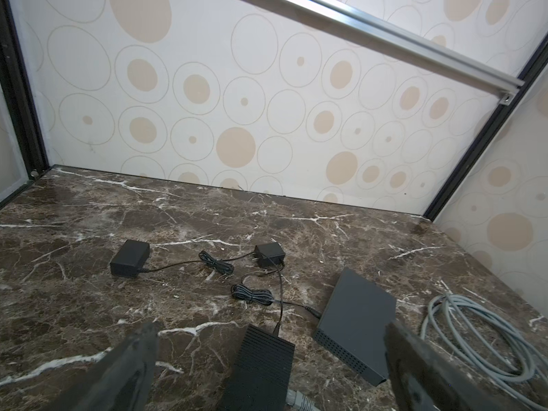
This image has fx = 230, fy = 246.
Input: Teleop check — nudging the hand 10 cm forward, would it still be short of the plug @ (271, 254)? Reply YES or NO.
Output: YES.
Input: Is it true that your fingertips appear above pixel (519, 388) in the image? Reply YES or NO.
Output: YES.
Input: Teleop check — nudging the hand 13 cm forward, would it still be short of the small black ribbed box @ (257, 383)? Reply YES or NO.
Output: NO.
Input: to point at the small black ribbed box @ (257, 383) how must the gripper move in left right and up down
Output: 1.4 cm to the left, 19.4 cm down.
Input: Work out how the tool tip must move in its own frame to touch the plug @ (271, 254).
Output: 0.4 cm to the right, 17.9 cm down, 28.0 cm forward.
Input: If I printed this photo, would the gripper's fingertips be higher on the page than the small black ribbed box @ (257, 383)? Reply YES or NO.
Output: YES.
